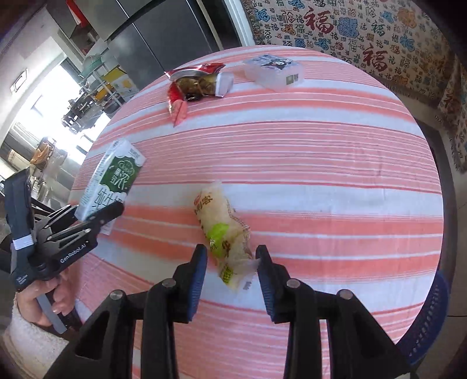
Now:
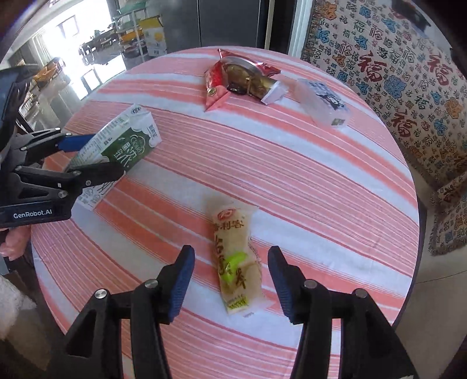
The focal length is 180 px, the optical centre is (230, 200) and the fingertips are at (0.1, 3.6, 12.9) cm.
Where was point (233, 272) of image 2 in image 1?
[218, 246]
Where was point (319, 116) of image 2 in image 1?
[272, 83]
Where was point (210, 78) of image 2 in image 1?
[168, 98]
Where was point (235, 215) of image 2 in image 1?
[203, 194]
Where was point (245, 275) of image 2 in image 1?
[232, 246]
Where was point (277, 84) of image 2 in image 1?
[219, 74]
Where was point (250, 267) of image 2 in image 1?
[237, 237]
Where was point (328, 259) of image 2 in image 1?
[327, 205]
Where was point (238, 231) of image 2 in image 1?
[210, 207]
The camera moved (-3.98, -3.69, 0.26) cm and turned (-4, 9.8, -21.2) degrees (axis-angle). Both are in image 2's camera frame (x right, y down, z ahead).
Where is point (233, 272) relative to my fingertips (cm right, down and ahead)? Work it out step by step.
In image 1: (218, 246)
Lens distortion: small
Corrected for the turn = (218, 246) rotated by (4, -9.8, 21.2) degrees = (173, 221)
Shift in x = 173 - 233 = -60 px
Pixels from centre = 173 - 230 = -57 px
Depth = (focal length * move right - pixels from centre * move ahead) / shift = (180 * (-3.98) - (-57) * 0.26) / (-60) = (-716.4 - (-14.82)) / (-60) = -701.58 / (-60) = 11.7 cm
Right of the camera ≈ 0.2 cm
Down from the camera ≈ 5.0 cm
From the fingertips = (right, down, depth) - fingertips = (0.2, 5.0, 11.7) - (0.1, 3.6, 12.9) = (0.1, 1.4, -1.2) cm
Is that point where the fingertips would close? yes
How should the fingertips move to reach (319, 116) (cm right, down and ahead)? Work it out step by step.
In image 1: (272, 83)
Lens distortion: large, but it has little effect on this depth
Corrected for the turn = (272, 83) rotated by (4, -9.8, 21.2) degrees = (284, 88)
Shift in x = 284 - 319 = -35 px
Pixels from centre = 284 - 230 = 54 px
Depth = (focal length * move right - pixels from centre * move ahead) / shift = (180 * (-3.98) - 54 * 0.26) / (-35) = (-716.4 - 14.04) / (-35) = -730.44 / (-35) = 20.9 cm
Right of the camera ≈ 12.5 cm
Down from the camera ≈ -11.7 cm
From the fingertips = (right, down, depth) - fingertips = (12.5, -11.7, 20.9) - (0.1, 3.6, 12.9) = (12.4, -15.3, 8.0) cm
Is that point where the fingertips would close? no
